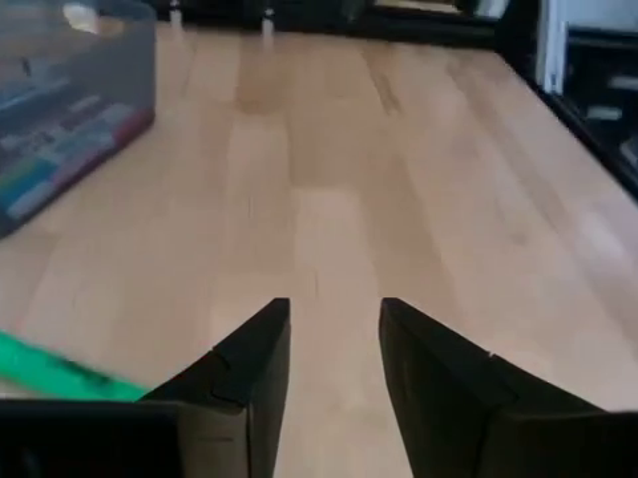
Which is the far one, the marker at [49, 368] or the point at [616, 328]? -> The point at [616, 328]
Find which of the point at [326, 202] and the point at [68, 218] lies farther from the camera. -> The point at [326, 202]
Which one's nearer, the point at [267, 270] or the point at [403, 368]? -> The point at [403, 368]
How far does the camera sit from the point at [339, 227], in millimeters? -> ~285 mm
